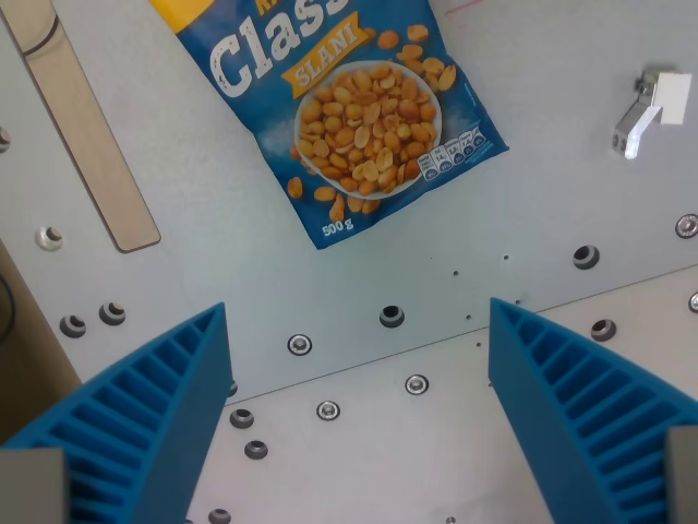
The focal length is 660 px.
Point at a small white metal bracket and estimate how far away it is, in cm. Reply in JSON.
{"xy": [651, 109], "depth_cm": 39.3}
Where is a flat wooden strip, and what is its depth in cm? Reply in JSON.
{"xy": [82, 131], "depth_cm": 41.3}
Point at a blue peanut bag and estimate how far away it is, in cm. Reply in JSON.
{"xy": [349, 98], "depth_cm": 38.5}
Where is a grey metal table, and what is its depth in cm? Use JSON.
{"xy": [218, 240], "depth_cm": 44.7}
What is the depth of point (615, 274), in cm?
46.5
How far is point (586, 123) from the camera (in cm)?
41.8
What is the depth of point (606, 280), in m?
0.466
